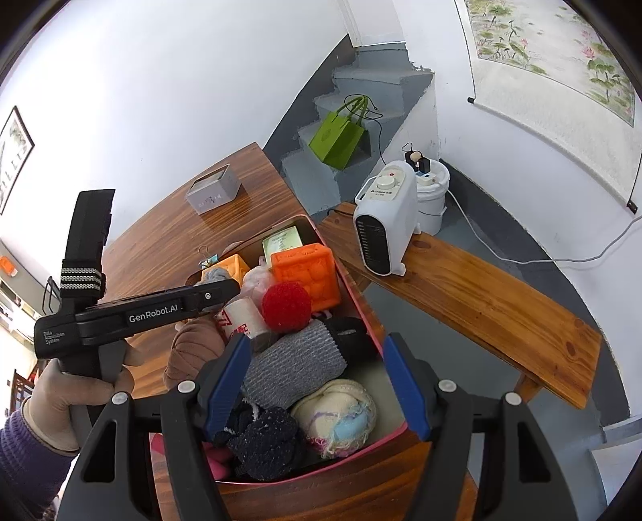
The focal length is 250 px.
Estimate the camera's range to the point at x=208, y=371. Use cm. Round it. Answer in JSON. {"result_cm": 8}
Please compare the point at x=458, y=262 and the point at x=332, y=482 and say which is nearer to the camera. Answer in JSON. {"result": "point at x=332, y=482"}
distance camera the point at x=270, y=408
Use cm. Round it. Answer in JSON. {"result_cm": 15}
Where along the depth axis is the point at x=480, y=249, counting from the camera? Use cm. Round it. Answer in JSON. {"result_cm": 105}
